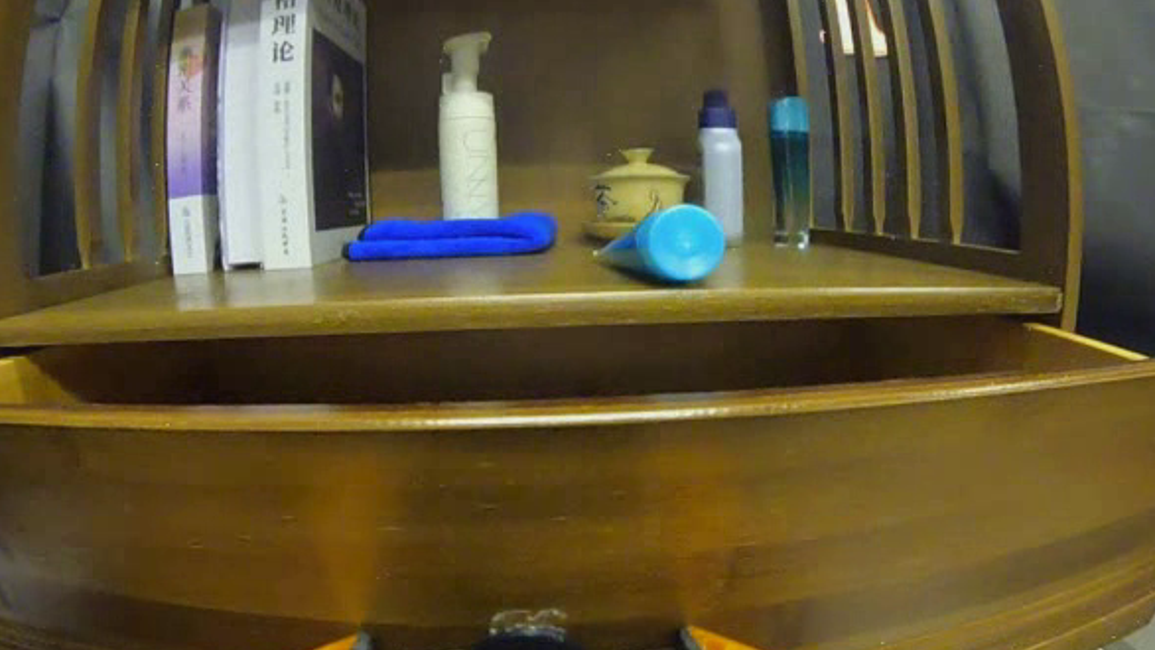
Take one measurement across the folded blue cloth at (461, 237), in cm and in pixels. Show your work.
True span ≈ 13.9 cm
Endpoints: (351, 244), (557, 231)
Span in pixels = √((557 − 351)² + (244 − 231)²) = 206 px
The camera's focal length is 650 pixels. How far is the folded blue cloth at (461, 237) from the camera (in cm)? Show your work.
Distance = focal length × true span ÷ span in pixels = 650 × 13.9 ÷ 206 = 43.9 cm
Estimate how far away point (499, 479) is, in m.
0.130
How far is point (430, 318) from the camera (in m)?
0.232
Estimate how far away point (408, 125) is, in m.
0.534
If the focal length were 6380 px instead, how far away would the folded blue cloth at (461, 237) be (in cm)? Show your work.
Distance = focal length × true span ÷ span in pixels = 6380 × 13.9 ÷ 206 = 430.5 cm
